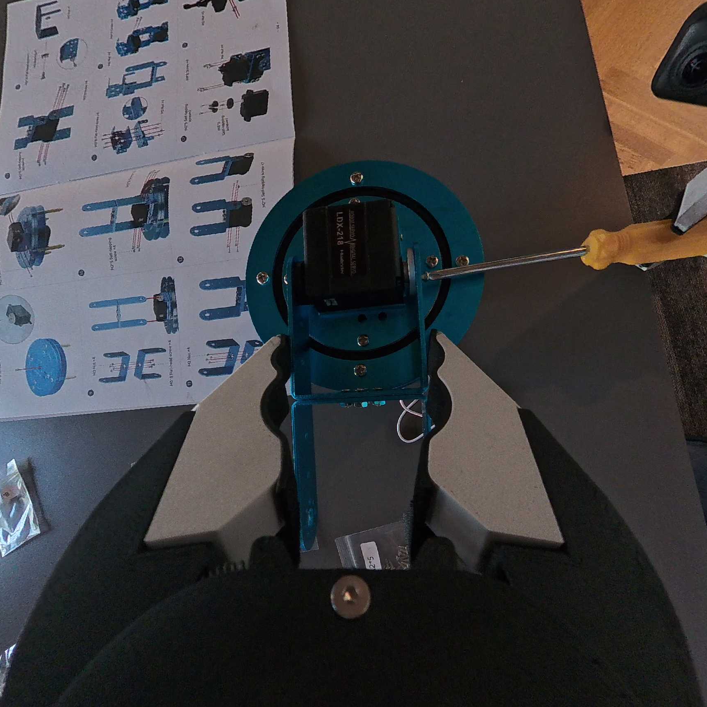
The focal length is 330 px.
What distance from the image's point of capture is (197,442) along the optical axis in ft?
0.269

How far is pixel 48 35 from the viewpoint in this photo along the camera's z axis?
1.113 ft

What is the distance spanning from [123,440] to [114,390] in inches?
1.59

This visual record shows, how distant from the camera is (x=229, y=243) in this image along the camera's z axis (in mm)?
258

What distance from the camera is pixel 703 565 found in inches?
7.15

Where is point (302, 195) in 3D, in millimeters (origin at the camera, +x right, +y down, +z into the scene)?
(-27, -83, 179)

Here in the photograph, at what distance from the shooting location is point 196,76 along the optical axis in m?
0.300

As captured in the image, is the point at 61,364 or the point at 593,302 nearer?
the point at 593,302

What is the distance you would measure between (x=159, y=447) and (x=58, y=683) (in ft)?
0.143

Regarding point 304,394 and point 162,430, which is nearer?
point 304,394

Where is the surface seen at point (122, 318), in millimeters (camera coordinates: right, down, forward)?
(-182, -27, 268)

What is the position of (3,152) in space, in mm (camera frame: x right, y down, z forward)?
(-322, -184, 321)

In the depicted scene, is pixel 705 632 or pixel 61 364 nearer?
pixel 705 632

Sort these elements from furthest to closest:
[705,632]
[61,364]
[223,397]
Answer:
1. [61,364]
2. [705,632]
3. [223,397]

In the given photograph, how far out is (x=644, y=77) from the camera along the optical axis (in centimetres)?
133.6

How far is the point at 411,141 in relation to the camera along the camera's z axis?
0.845 ft

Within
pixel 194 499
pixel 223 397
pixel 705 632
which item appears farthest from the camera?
pixel 705 632

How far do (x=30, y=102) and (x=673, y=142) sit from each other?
1886mm

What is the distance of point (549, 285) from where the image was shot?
0.223 metres

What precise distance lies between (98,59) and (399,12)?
0.906ft

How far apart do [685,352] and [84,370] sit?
1.642 metres

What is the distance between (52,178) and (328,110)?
0.251 metres

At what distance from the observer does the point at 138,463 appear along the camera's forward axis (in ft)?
0.253
